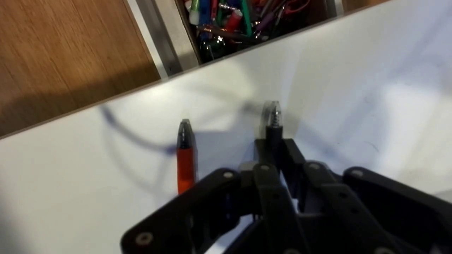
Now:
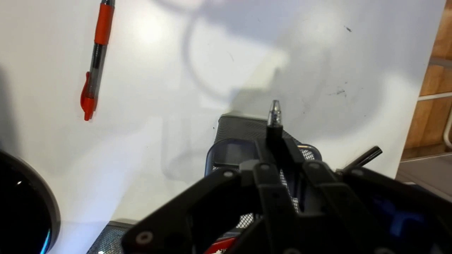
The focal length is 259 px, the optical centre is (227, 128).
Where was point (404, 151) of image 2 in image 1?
out of view
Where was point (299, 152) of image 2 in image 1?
on the gripper
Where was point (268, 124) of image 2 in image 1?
moved
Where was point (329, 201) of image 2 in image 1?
on the gripper
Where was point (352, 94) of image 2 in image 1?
out of view
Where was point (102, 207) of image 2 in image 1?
out of view
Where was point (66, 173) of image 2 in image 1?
out of view
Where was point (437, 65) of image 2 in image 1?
out of view
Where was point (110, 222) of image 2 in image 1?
out of view
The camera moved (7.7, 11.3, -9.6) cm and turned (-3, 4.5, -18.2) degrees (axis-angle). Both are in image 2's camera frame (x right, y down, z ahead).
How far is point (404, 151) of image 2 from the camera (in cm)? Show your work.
Same point in image 1: out of view, so can't triangulate
Estimated depth ~ 120.5 cm
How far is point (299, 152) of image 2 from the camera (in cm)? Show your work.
Same point in image 1: it moves with the camera, so can't triangulate
Estimated depth ~ 14.7 cm
